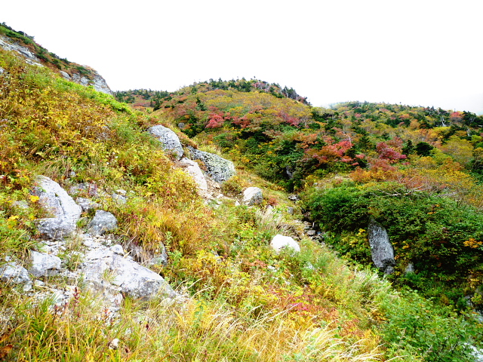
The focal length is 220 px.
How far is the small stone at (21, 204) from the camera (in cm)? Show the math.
Edges: (13, 203), (29, 206)
Actual size ≈ 18.9 cm
Size in pixels = √((29 − 13)² + (206 − 203)²) = 16 px
Depth = focal length × actual size ÷ size in pixels = 220 × 18.9 ÷ 16 = 259.9 cm
